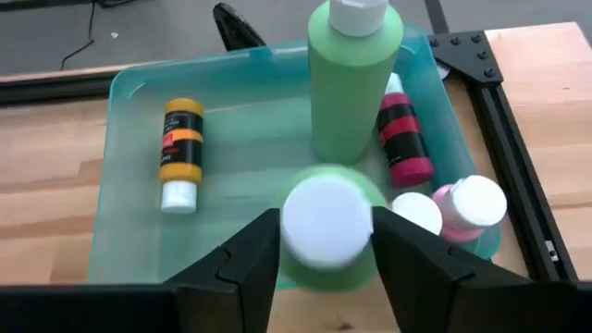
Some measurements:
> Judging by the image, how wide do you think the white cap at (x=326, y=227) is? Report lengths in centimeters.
about 2.9 centimeters
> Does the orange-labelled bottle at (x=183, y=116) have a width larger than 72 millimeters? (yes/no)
no
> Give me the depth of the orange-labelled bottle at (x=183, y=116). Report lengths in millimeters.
about 274 millimeters
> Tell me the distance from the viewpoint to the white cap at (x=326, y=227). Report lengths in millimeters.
about 95 millimeters
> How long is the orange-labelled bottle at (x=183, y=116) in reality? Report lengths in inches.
about 4.2 inches
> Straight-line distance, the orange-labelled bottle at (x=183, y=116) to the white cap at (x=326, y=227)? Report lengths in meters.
about 0.223 meters
